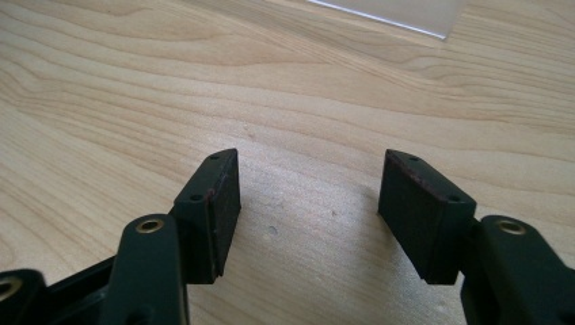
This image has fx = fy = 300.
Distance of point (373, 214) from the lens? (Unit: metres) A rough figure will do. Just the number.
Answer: 0.11
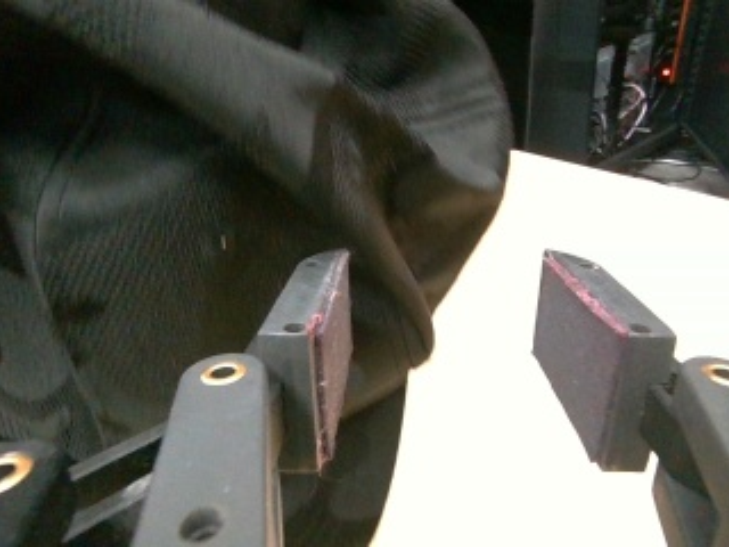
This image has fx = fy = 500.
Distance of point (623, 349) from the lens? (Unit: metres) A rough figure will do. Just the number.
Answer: 0.07
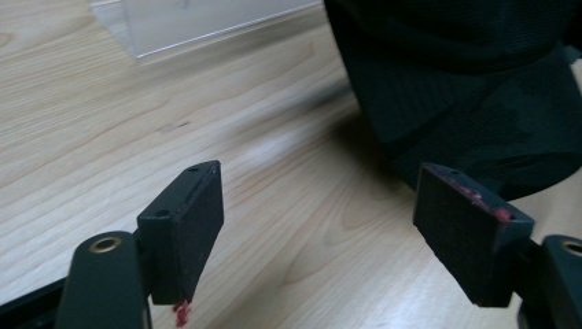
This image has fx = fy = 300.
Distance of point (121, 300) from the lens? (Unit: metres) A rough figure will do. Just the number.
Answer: 0.05
